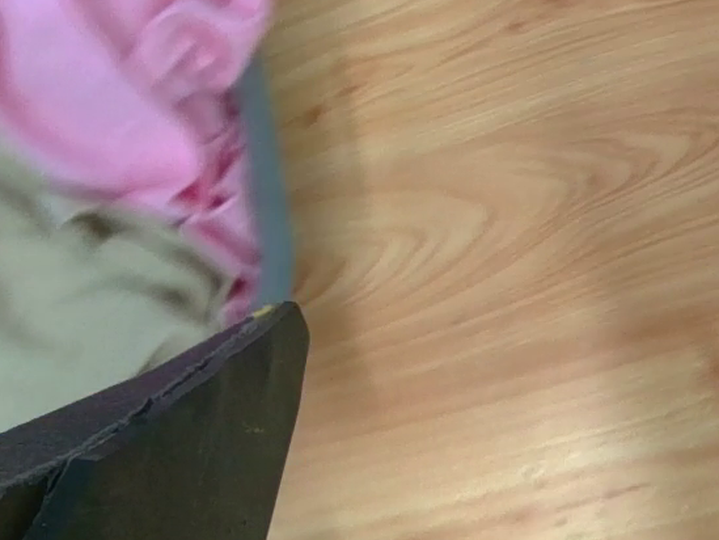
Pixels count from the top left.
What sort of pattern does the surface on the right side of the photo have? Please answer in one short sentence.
It has a light brown wood-grain pattern with curved, wavy lines.
Report the depth value at the pink t-shirt at (93, 37). Reply in plain English.
By my estimate, the pink t-shirt at (93, 37) is 273 millimetres from the camera.
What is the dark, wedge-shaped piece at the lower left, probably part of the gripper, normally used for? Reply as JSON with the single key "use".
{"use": "gripping and picking up objects"}
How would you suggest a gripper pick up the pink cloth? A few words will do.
Pinch a raised fold gently
